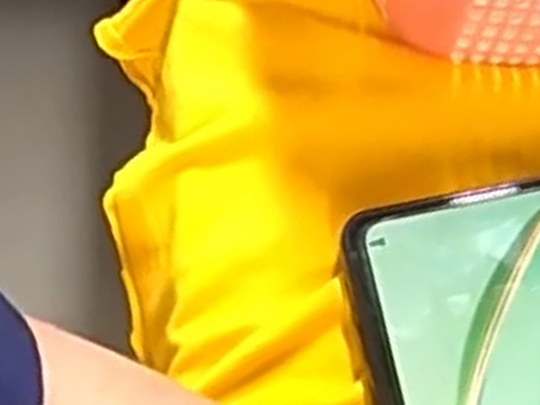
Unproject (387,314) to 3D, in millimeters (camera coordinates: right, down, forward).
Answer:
(33, 32, 295)

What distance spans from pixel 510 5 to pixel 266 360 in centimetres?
12.3

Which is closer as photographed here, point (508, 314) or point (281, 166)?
point (508, 314)

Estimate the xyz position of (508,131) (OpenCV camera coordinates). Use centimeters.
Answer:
(7.5, -2.2, 32.5)

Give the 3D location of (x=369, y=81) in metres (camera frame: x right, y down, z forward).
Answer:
(0.032, -0.039, 0.335)

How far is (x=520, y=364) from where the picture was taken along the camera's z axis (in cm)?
28.5

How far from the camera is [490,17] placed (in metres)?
0.305

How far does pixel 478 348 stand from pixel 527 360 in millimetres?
14

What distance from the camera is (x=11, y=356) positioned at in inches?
9.17

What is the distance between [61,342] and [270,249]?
80 mm

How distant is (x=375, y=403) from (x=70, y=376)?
0.296ft

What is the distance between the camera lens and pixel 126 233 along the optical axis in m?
0.330

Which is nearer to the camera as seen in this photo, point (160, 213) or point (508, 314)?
point (508, 314)

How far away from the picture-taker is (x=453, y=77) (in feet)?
1.083

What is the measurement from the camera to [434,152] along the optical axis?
0.327m

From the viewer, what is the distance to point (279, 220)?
1.040 ft

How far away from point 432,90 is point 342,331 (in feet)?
0.276

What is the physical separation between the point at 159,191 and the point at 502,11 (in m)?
0.117

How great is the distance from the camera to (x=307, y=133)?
330mm

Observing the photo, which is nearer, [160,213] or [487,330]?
[487,330]

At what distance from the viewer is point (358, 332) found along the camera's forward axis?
0.300 m
